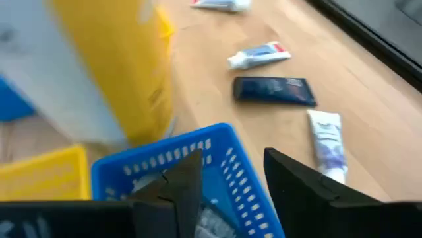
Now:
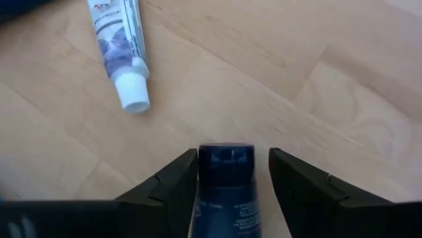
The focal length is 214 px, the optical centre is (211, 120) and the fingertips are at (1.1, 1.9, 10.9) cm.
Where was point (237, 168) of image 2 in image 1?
out of view
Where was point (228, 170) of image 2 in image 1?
out of view
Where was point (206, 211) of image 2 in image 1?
out of view
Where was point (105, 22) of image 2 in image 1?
[327, 137]
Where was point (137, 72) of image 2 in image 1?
[345, 174]
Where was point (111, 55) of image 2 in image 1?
[333, 158]
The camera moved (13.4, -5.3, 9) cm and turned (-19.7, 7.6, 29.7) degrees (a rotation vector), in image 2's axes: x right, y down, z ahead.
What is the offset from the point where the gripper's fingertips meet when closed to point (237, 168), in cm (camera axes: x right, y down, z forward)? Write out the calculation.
Same point in image 1: out of view, so can't triangulate
Estimated depth: about 9.8 cm
Right of the camera = (x - centre x) * depth / focal length = (237 - 211) * 9.8 / 214 = 1.2 cm
Down from the camera = (y - centre y) * depth / focal length = (168 - 120) * 9.8 / 214 = 2.2 cm
From the fingertips = (right, down, depth) - fingertips = (1.2, 2.2, 9.8) - (1.1, 1.9, 10.9) = (0.1, 0.3, -1.1) cm
Would closing now pinch that exact spot? yes
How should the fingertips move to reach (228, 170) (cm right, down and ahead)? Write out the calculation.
Same point in image 1: out of view, so can't triangulate
Estimated depth: about 9.8 cm
Right of the camera = (x - centre x) * depth / focal length = (228 - 211) * 9.8 / 214 = 0.8 cm
Down from the camera = (y - centre y) * depth / focal length = (170 - 120) * 9.8 / 214 = 2.3 cm
From the fingertips = (right, down, depth) - fingertips = (0.8, 2.3, 9.8) - (1.1, 1.9, 10.9) = (-0.3, 0.4, -1.1) cm
Would closing now pinch that exact spot? yes
